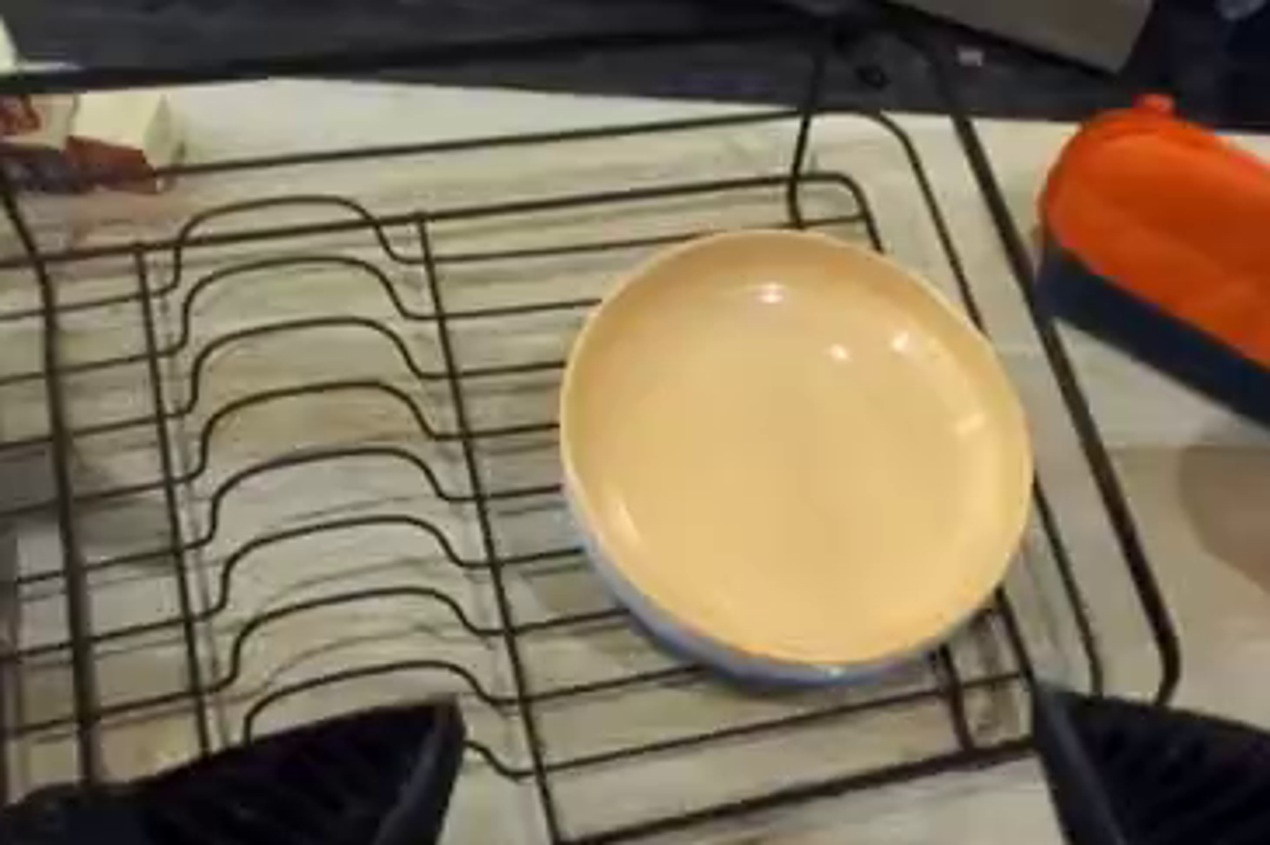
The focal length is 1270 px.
[request] Could you tell me the width of the peach plate at (x=795, y=432), in meters?
[reply] 0.175
[request] How far into the scene is the peach plate at (x=795, y=432), counting from the camera, in meters?
[reply] 0.485
